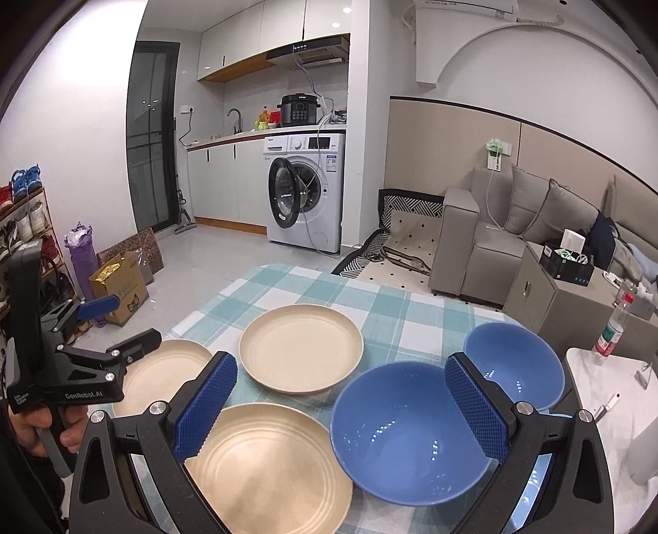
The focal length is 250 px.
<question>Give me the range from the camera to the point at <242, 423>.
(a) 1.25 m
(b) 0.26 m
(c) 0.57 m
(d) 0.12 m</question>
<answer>b</answer>
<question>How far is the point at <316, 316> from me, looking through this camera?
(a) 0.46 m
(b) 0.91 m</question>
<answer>a</answer>
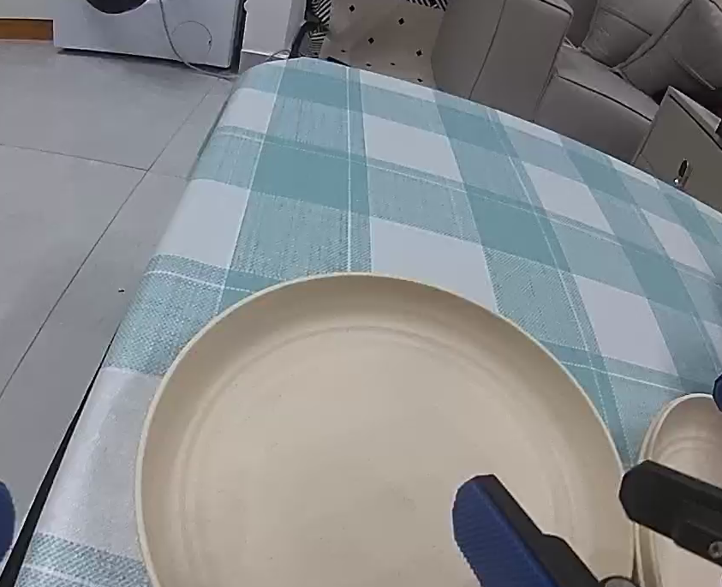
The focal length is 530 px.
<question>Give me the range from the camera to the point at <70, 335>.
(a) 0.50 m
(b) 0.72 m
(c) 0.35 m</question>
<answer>b</answer>
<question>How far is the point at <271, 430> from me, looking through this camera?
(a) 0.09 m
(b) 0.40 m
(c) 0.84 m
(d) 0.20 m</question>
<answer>d</answer>
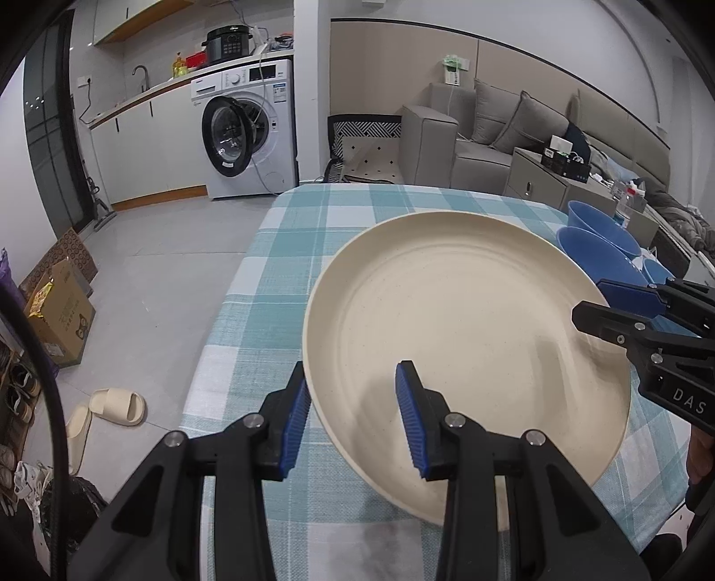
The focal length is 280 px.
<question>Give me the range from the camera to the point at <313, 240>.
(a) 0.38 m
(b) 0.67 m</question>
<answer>a</answer>
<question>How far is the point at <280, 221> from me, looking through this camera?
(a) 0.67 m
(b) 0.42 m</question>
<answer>b</answer>
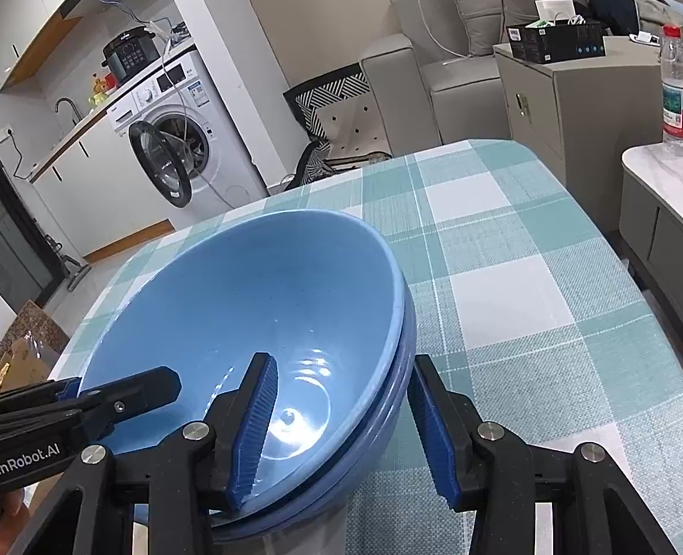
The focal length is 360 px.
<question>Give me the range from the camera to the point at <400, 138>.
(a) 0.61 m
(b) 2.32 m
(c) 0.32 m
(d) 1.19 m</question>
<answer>d</answer>
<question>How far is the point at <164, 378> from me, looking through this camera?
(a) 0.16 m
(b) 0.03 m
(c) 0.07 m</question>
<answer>a</answer>
